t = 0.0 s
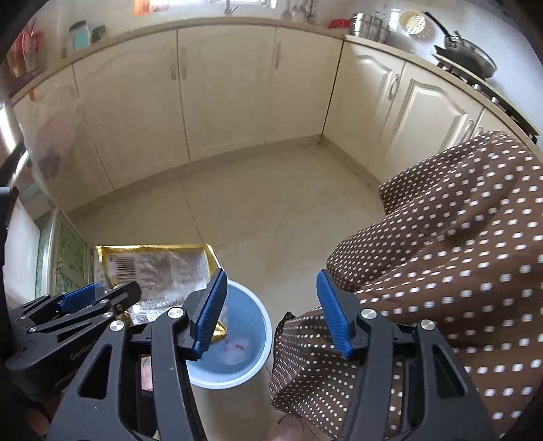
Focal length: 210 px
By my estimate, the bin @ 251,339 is 0.512 meters from the camera.
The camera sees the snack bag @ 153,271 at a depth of 0.180 meters.
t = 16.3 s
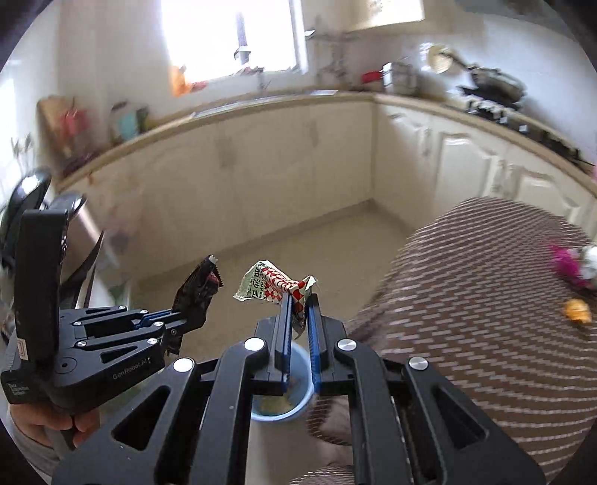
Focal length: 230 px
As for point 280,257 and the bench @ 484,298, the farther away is point 280,257.
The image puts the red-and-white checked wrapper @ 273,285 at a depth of 0.146 meters.
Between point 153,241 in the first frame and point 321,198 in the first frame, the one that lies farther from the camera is point 321,198 in the first frame.
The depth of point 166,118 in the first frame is 0.745 meters.
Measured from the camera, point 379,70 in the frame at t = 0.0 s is 0.726 meters away.
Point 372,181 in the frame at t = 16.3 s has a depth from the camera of 1.433 meters.
